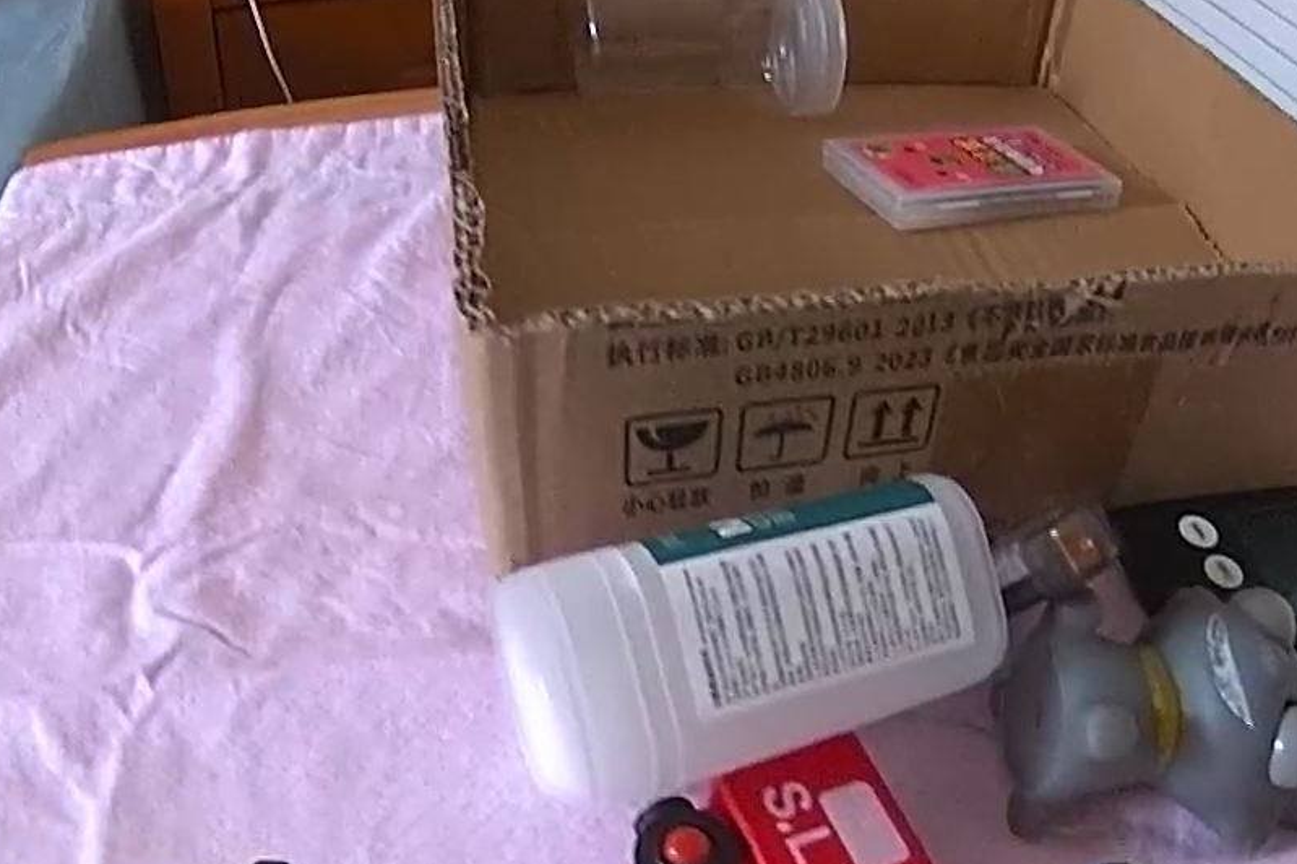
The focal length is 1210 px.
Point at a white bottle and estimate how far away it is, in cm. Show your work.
Position in the image: (744, 637)
Edges: (510, 702), (999, 587)
Apparent span = √((999 - 510)² + (702 - 587)²) = 502 px
Actual span ≈ 9.0 cm
Depth = focal length · actual span / apparent span = 1210 · 9.0 / 502 = 21.7 cm
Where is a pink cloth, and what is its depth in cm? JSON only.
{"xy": [143, 556], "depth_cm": 27.6}
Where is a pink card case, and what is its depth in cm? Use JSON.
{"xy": [971, 177], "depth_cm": 36.5}
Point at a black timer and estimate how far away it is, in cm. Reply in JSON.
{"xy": [1255, 548], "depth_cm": 29.1}
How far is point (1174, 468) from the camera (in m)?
0.290
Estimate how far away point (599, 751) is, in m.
0.192
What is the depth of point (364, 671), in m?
0.256
